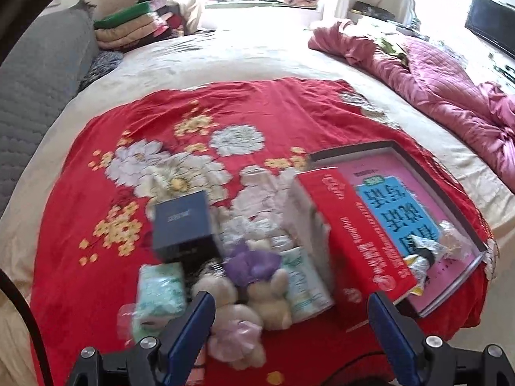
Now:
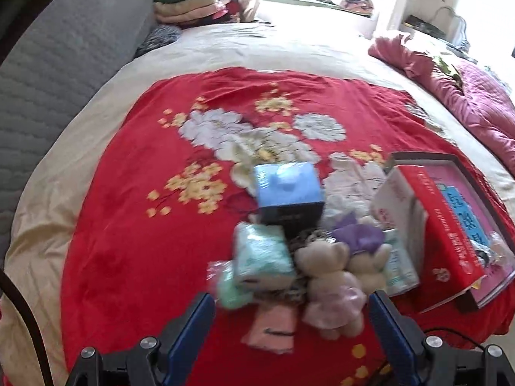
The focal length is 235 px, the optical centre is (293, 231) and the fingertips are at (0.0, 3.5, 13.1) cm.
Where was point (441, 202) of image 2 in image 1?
[354, 207]
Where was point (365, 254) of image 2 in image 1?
[260, 282]
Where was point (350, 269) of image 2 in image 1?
[247, 300]
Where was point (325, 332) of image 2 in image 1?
[231, 364]
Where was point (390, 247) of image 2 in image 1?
[288, 271]
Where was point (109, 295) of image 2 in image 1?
[60, 341]
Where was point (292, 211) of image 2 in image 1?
[186, 246]
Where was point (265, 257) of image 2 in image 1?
[156, 300]
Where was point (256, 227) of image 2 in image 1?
[156, 268]
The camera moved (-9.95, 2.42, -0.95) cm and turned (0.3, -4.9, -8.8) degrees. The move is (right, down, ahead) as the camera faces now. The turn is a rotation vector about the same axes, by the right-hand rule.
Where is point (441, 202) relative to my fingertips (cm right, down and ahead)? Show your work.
Same point in image 1: (354, 207)
Lens distortion: too large to triangulate
Estimated depth: about 25.7 cm
Right of the camera: about 19.2 cm
Down from the camera: about -3.7 cm
Offset = (right, down, depth) - fingertips = (19.2, -3.7, 25.7) - (0.0, 3.5, 13.1) = (19.2, -7.2, 12.6) cm
Is that point where the fingertips would close? no
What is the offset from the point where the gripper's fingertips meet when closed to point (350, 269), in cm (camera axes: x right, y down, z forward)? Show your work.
Same point in image 1: (247, 300)
Lens distortion: small
Corrected for the turn = (247, 300) rotated by (-0.3, 4.9, 8.8) degrees = (258, 294)
Parallax in x = 258 - 350 = -92 px
Pixels from centre = 258 - 293 = -35 px
Depth = (focal length * move right - pixels from centre * move ahead) / parallax = (235 * (-9.95) - (-35) * (-0.95)) / (-92) = (-2338.25 - 33.25) / (-92) = -2371.5 / (-92) = 25.8 cm
Right of the camera: about 6.5 cm
Down from the camera: about 4.3 cm
Offset = (right, down, depth) - fingertips = (6.5, 4.3, 25.8) - (0.0, 3.5, 13.1) = (6.5, 0.8, 12.7) cm
Is that point where the fingertips would close? no
